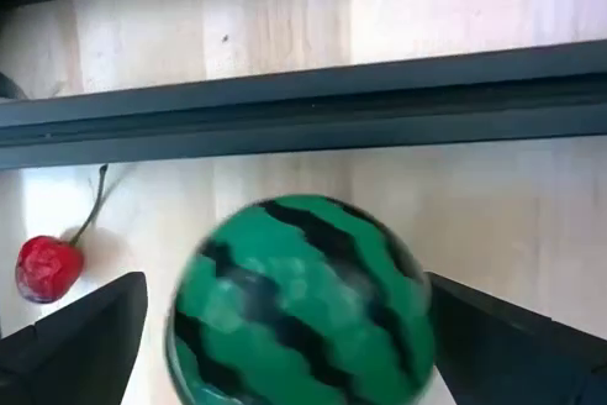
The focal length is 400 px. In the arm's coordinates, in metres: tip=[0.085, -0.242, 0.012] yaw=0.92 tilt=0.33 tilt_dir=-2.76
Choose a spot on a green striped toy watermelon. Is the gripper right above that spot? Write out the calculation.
Green striped toy watermelon: at (300, 314)
Where the gripper would land: (292, 290)
Error right in the picture ≈ 0.008 m
Error up in the picture ≈ 0.008 m, ignoring height (the point only appears below the landing spot because of the viewpoint)
Picture right, in the arm's axes = (cos(yaw), sin(yaw)) = (cos(0.92), sin(0.92)) = (0.606, 0.796)
Picture up, in the arm's axes = (-sin(yaw), cos(yaw)) = (-0.796, 0.606)
Move = error right * picture right + error up * picture up = 0.008 * (0.606, 0.796) + 0.008 * (-0.796, 0.606) = (-0.002, 0.011) m
Target = tip + move = (0.085, -0.242) + (-0.002, 0.011) = (0.083, -0.231) m
Length of the move = sqrt((-0.002)^2 + 0.011^2) = 0.011 m
Lined up (within 0.02 m)? 0.011 < 0.02, so yes
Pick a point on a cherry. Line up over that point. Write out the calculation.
Cherry: at (46, 267)
Where the gripper would land: (292, 290)
Error right in the picture ≈ -0.082 m
Error up in the picture ≈ -0.002 m
Picture right, in the arm's axes = (cos(yaw), sin(yaw)) = (cos(0.92), sin(0.92)) = (0.606, 0.796)
Picture up, in the arm's axes = (-sin(yaw), cos(yaw)) = (-0.796, 0.606)
Move = error right * picture right + error up * picture up = -0.082 * (0.606, 0.796) + (-0.002) * (-0.796, 0.606) = (-0.048, -0.066) m
Target = tip + move = (0.085, -0.242) + (-0.048, -0.066) = (0.037, -0.308) m
Length of the move = sqrt((-0.048)^2 + (-0.066)^2) = 0.082 m
Lined up already (within 0.02 m)? 0.082 >= 0.02, so no
